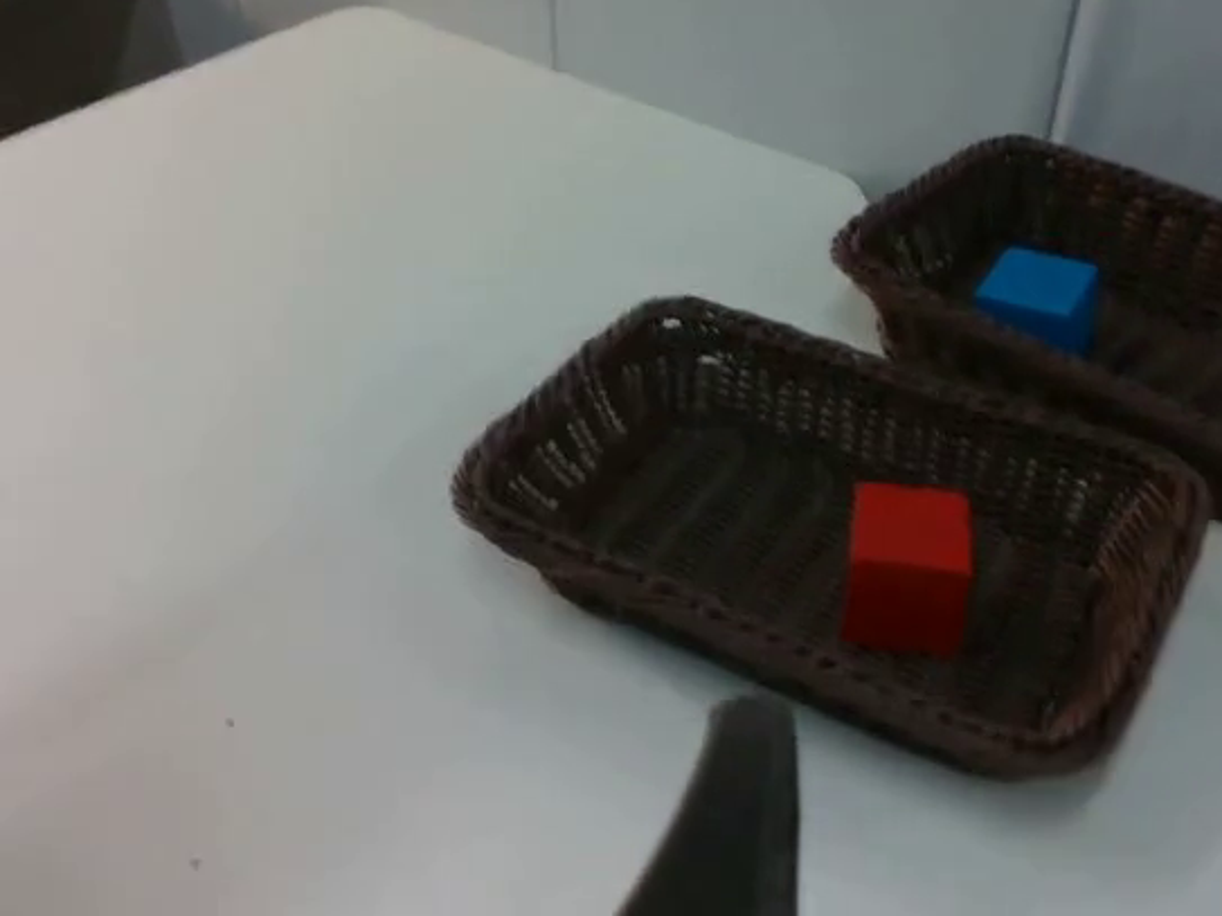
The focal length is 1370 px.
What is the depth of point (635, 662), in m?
0.579
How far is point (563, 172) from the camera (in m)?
0.923
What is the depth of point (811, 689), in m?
0.542
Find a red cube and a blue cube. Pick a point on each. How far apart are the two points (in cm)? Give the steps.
Red cube: pixel (912, 561), depth ≈ 54.5 cm
Blue cube: pixel (1043, 295), depth ≈ 69.3 cm
Gap in the image plane ≈ 14.7 cm
Depth gap = 69.3 - 54.5 = 14.8 cm
Distance = √(gap in the image plane² + depth gap²) = √(14.7² + 14.8²) = 20.9 cm
